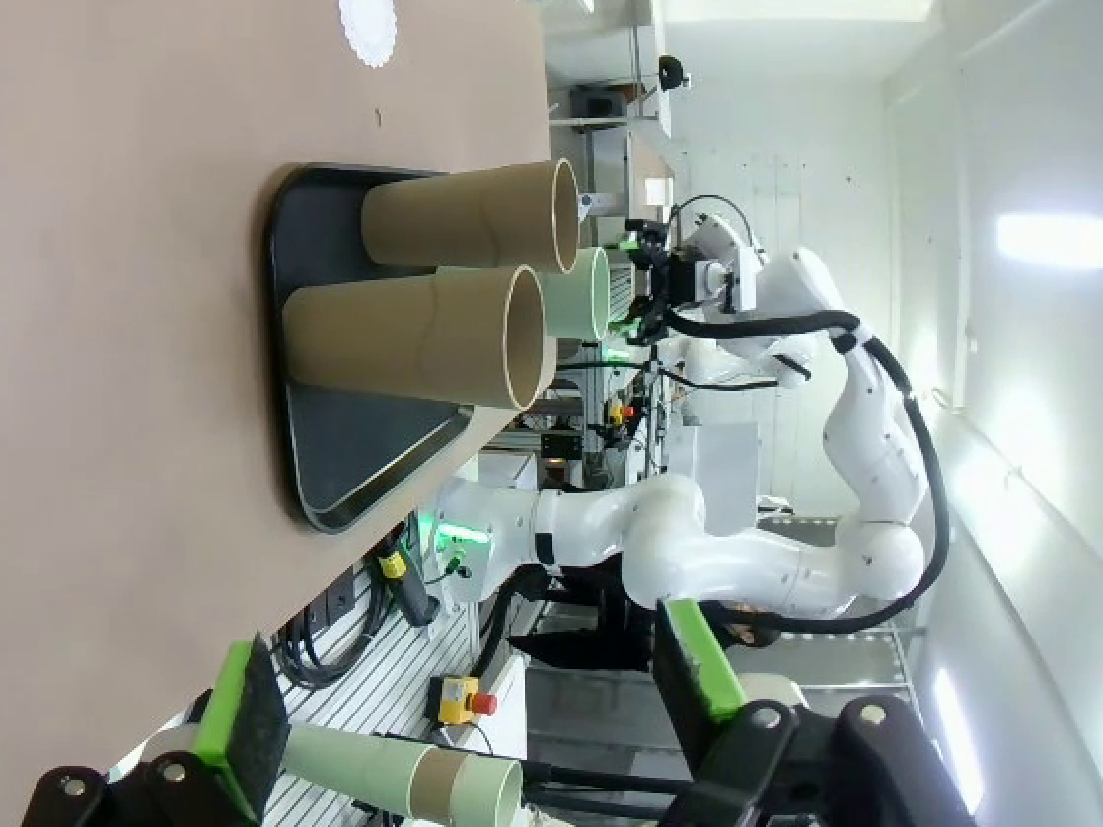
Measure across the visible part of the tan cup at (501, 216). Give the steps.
Physical span ≈ 16.4 cm
Endpoints: (362, 216), (577, 216)
Span in pixels = 577 - 362 = 215 px
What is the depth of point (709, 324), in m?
0.849
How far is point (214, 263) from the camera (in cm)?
38.6
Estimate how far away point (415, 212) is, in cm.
51.1
